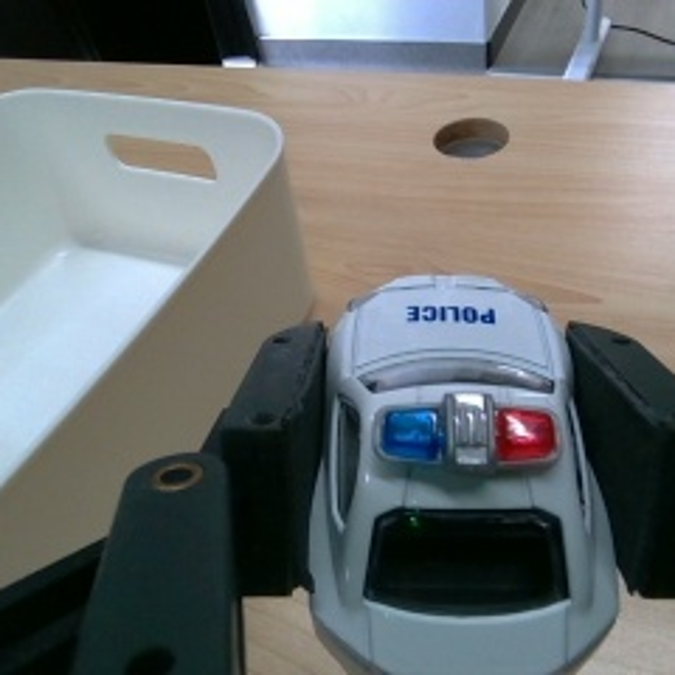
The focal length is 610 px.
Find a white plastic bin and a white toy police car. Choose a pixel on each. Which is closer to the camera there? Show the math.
White plastic bin: at (49, 288), depth ≈ 35.2 cm
White toy police car: at (462, 561), depth ≈ 7.6 cm
Compare the depths: 7.6 < 35.2
Closer: white toy police car
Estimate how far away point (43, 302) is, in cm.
34.5
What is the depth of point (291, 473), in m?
0.072
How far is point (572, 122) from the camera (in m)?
0.401
